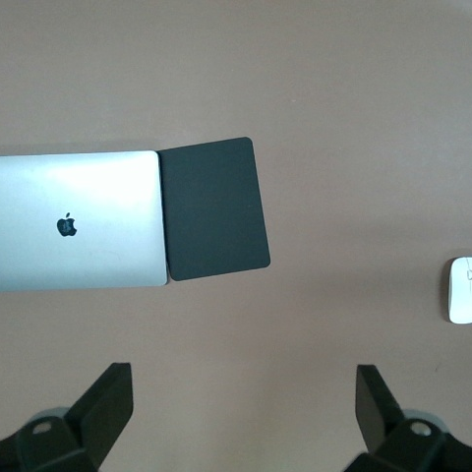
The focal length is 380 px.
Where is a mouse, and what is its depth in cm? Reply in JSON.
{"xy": [468, 282], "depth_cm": 61.0}
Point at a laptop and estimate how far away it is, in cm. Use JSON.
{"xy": [58, 221], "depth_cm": 58.7}
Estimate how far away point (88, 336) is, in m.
0.627
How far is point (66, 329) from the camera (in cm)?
62.5
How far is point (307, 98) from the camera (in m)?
0.587
